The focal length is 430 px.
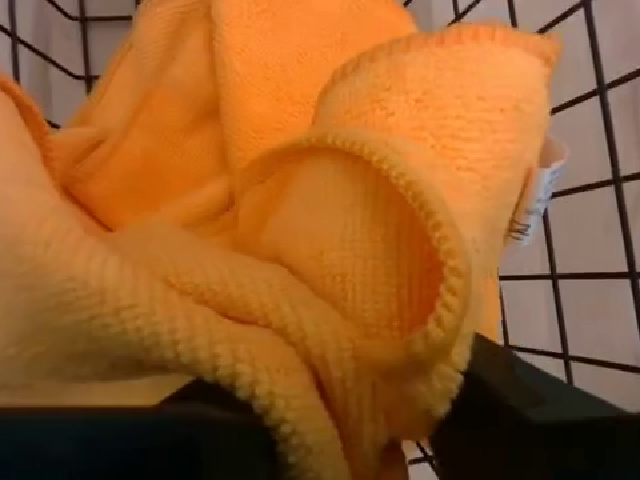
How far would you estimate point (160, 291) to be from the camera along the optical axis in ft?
0.242

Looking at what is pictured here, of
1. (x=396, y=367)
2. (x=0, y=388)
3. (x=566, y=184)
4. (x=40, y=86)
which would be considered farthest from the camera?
(x=566, y=184)

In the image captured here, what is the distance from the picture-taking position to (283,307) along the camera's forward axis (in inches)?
2.92

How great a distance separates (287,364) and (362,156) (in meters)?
0.038

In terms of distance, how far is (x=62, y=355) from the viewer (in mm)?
80

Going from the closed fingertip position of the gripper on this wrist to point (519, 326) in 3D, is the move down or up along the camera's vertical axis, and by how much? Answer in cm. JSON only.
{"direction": "down", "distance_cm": 2.5}

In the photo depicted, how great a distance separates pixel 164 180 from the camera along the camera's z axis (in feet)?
0.537

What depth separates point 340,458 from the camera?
0.218 ft

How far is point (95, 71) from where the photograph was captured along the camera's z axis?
202 millimetres

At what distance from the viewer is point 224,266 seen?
7.9cm

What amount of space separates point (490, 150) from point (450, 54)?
0.068ft

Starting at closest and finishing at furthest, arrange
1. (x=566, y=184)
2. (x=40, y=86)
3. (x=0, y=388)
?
(x=0, y=388), (x=40, y=86), (x=566, y=184)

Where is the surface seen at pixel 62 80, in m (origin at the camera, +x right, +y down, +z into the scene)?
(-0.120, -0.074, 0.199)

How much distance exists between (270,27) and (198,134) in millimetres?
48

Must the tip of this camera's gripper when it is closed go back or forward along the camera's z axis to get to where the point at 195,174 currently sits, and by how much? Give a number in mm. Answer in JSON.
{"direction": "forward", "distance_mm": 55}

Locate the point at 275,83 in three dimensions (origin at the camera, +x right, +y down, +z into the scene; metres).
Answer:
(-0.016, -0.056, 0.155)

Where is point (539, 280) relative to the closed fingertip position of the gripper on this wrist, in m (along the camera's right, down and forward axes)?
(0.102, 0.002, 0.112)

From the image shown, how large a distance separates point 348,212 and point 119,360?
49 millimetres

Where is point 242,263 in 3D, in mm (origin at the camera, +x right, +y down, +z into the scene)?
(-15, 4, 81)

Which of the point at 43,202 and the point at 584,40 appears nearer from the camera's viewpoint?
the point at 43,202

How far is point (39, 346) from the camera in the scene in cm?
8.0

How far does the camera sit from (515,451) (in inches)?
2.30

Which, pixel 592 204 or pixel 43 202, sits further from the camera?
pixel 592 204

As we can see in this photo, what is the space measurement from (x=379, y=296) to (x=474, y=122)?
3.8 cm

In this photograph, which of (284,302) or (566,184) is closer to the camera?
(284,302)

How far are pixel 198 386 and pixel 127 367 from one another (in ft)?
0.072

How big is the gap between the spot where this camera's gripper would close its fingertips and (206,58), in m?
0.117
